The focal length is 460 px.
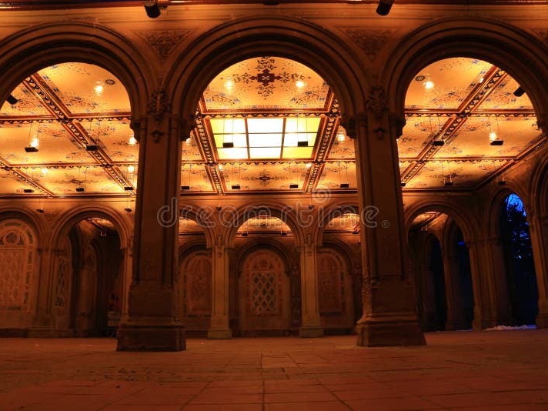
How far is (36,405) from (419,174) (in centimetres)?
1649

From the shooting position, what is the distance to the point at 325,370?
12.2 ft

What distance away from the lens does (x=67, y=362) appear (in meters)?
4.82

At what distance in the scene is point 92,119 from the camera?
1241cm

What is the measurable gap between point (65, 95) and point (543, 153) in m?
14.1

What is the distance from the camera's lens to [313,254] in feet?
59.5

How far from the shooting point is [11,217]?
19.1 m

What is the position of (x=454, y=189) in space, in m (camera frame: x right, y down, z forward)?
(7.33, -0.64, 18.86)

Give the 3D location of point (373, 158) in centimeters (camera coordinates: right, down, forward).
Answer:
(174, -83, 811)

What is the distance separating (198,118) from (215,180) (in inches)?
194

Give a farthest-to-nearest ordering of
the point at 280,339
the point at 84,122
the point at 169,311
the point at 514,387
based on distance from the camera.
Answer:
the point at 280,339 > the point at 84,122 > the point at 169,311 > the point at 514,387

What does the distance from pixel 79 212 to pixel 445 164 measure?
46.8ft

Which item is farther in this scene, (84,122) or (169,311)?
(84,122)

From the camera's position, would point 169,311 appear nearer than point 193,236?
Yes

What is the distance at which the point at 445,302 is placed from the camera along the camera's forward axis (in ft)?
80.5

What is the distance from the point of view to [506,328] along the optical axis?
53.3 feet

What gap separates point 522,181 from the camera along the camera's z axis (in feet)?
52.4

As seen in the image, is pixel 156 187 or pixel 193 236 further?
pixel 193 236

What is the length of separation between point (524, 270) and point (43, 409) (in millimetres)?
22151

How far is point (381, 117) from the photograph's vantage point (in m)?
8.25

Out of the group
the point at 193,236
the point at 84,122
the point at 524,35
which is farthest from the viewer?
the point at 193,236

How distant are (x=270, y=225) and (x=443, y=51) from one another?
1413 centimetres

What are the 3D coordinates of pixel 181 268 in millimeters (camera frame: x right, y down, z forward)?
(-4568, 3128, 22852)
